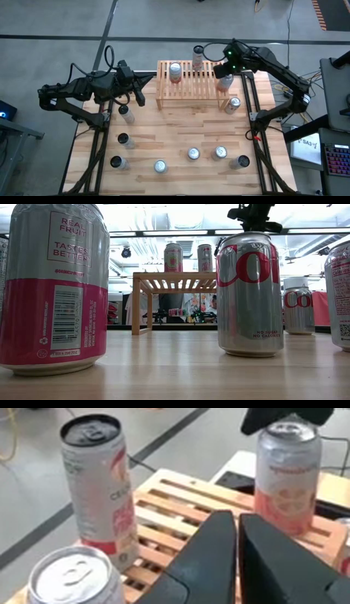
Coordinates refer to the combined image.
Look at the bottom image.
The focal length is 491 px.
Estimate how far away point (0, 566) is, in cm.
192.8
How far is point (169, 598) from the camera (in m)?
0.066
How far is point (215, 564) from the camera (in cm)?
7.7
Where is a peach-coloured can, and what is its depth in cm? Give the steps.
Location: (285, 477)
Opposite edges: (256, 473), (319, 478)
Apparent size = √((319 − 256)² + (478 − 473)²) = 63 px
Physical size ≈ 6.2 cm
Distance = focal length × physical size ÷ apparent size = 491 × 6.2 ÷ 63 = 48.3 cm
